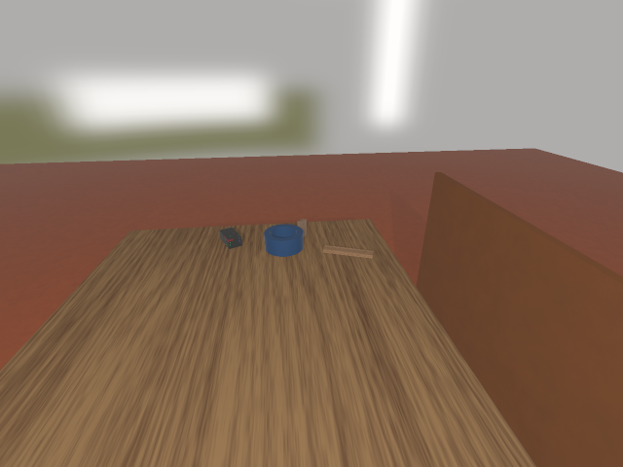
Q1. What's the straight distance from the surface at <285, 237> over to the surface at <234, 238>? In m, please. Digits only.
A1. 0.149

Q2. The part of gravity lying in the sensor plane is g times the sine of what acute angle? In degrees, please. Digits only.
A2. 64

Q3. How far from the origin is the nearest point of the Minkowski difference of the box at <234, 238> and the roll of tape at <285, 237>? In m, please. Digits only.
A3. 0.068

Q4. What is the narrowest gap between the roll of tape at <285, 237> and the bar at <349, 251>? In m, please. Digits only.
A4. 0.060

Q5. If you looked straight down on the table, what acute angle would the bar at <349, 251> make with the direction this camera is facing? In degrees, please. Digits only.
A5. 75

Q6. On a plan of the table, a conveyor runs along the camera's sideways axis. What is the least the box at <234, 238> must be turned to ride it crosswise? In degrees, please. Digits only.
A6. 32

